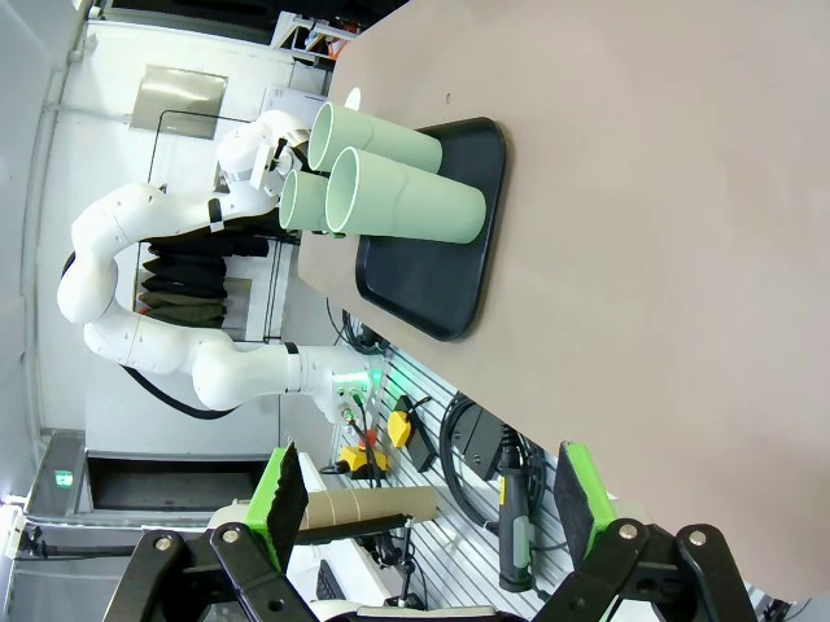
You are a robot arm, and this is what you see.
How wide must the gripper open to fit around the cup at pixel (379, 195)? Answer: About 7.3cm.
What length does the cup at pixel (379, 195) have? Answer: About 17.2cm.
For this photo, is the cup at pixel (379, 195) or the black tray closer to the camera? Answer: The cup.
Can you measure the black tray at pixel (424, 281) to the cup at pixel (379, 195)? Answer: About 19.9cm.
